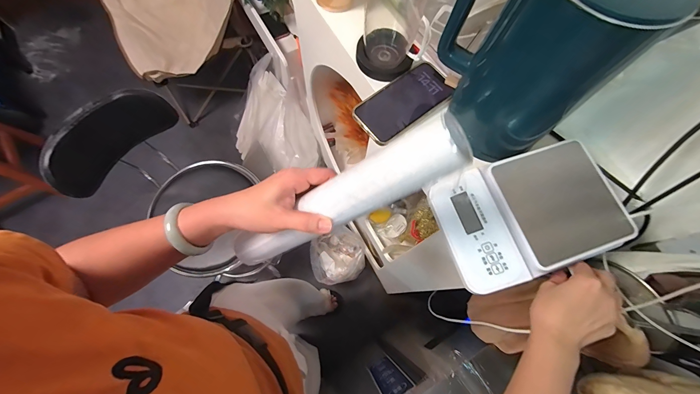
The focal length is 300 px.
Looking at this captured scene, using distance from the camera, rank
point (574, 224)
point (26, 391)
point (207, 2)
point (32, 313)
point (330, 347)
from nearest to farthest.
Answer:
point (26, 391)
point (32, 313)
point (574, 224)
point (330, 347)
point (207, 2)

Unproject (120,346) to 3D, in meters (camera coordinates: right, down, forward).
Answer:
(-0.145, 0.095, 0.188)

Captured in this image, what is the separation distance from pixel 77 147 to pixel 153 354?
79.5cm

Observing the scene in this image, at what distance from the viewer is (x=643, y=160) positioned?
0.436 m

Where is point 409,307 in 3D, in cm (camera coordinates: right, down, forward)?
(24.9, 45.8, 123.8)

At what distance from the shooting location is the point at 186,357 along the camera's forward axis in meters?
0.221

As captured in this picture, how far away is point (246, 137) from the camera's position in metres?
1.540

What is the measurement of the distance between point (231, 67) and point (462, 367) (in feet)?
5.132

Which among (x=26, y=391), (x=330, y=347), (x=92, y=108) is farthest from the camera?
(x=330, y=347)

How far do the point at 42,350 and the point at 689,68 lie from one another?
2.040 feet

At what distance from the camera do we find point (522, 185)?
1.935 ft

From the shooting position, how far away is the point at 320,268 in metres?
1.355

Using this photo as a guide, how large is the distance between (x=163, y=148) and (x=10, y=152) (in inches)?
24.60

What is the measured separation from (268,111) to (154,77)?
0.467 meters

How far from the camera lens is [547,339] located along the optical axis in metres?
0.311

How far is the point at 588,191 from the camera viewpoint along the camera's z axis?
520mm

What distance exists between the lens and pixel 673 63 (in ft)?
1.104

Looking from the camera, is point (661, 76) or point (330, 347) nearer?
point (661, 76)

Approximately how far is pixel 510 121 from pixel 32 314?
0.484 meters

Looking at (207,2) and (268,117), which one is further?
(207,2)

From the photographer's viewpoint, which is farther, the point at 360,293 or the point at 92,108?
the point at 360,293

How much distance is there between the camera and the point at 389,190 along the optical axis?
25.1 centimetres

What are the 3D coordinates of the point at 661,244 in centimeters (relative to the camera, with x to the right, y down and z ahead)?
(47.9, 7.3, 45.8)
